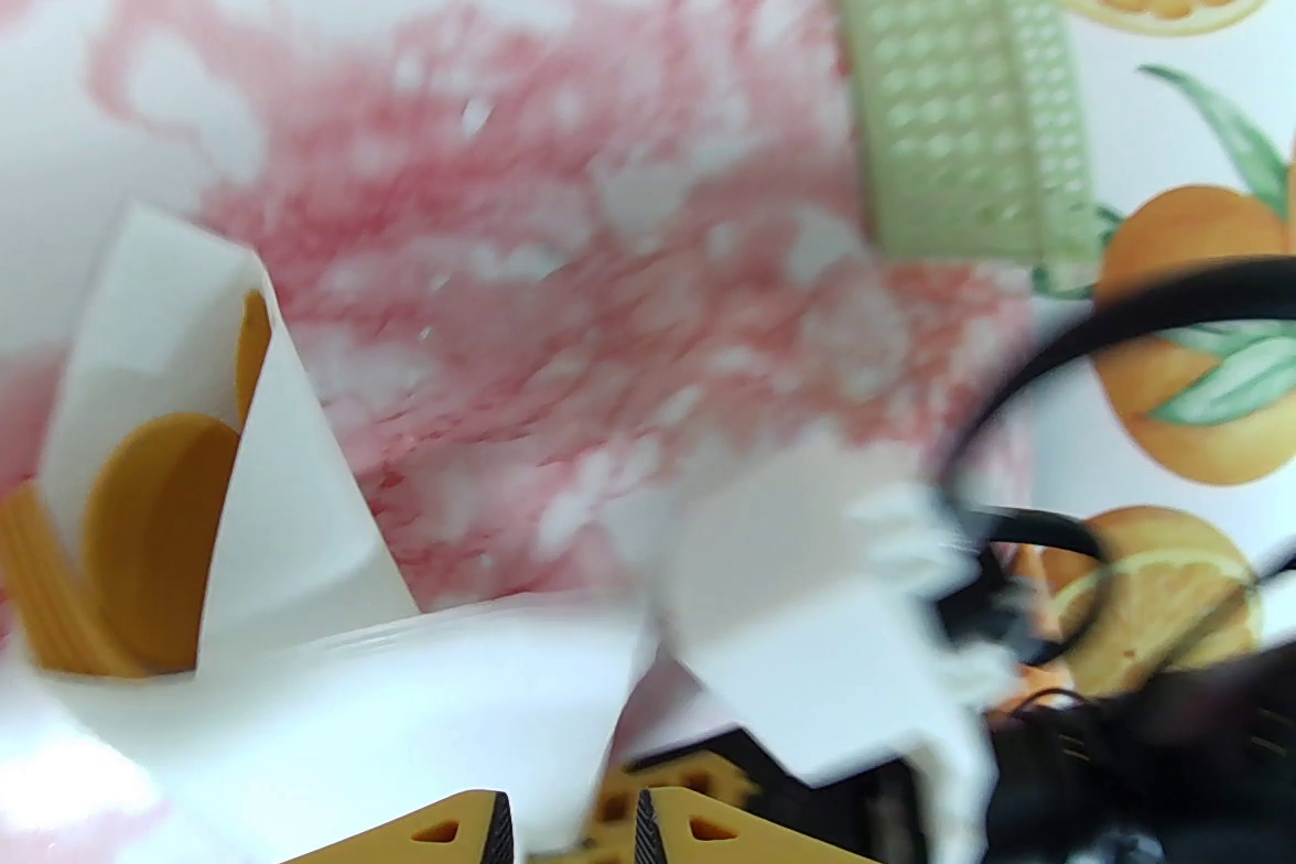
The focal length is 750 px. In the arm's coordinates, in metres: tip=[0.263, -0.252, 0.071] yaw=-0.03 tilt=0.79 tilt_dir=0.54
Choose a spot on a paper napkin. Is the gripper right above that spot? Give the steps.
Paper napkin: pixel (324, 591)
Where the gripper would land: (330, 664)
Error right in the image: about 0.000 m
Error up in the image: about 0.016 m
Image right, in the arm's axes = (cos(yaw), sin(yaw)) = (cos(-0.03), sin(-0.03)) = (1.000, -0.030)
Image up, in the arm's axes = (-sin(yaw), cos(yaw)) = (0.030, 1.000)
Move = error right * image right + error up * image up = 0.000 * (1.000, -0.030) + 0.016 * (0.030, 1.000) = (0.000, 0.016) m
New position = tip + move = (0.263, -0.252) + (0.000, 0.016) = (0.263, -0.236) m
Length of the move = sqrt(0.000^2 + 0.016^2) = 0.016 m
Lined up (within 0.02 m)? 0.016 < 0.02, so yes
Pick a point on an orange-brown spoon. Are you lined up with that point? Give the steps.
Orange-brown spoon: pixel (155, 533)
Where the gripper would land: (330, 664)
Error right in the image: about -0.032 m
Error up in the image: about 0.029 m
Image right, in the arm's axes = (cos(yaw), sin(yaw)) = (cos(-0.03), sin(-0.03)) = (1.000, -0.030)
Image up, in the arm's axes = (-sin(yaw), cos(yaw)) = (0.030, 1.000)
Move = error right * image right + error up * image up = -0.032 * (1.000, -0.030) + 0.029 * (0.030, 1.000) = (-0.031, 0.030) m
New position = tip + move = (0.263, -0.252) + (-0.031, 0.030) = (0.232, -0.222) m
Length of the move = sqrt((-0.031)^2 + 0.030^2) = 0.043 m
Lined up (within 0.02 m)? 0.043 >= 0.02, so no
